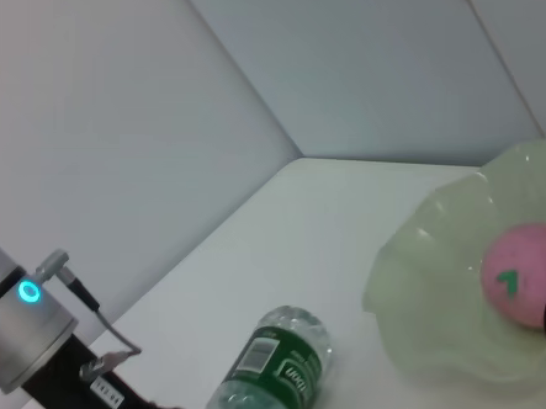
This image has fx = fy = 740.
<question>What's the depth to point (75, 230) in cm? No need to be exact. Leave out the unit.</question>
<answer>88</answer>
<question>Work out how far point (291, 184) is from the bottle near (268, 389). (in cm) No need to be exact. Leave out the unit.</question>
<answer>45</answer>
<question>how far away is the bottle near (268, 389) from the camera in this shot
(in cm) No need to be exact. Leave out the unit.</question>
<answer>49</answer>
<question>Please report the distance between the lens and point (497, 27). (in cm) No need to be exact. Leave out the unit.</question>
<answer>56</answer>
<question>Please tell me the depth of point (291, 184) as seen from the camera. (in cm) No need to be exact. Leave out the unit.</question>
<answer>92</answer>
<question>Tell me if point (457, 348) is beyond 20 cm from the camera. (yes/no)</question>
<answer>Yes</answer>
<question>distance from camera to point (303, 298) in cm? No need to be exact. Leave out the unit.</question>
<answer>68</answer>
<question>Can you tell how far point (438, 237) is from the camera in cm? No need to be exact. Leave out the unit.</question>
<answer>55</answer>
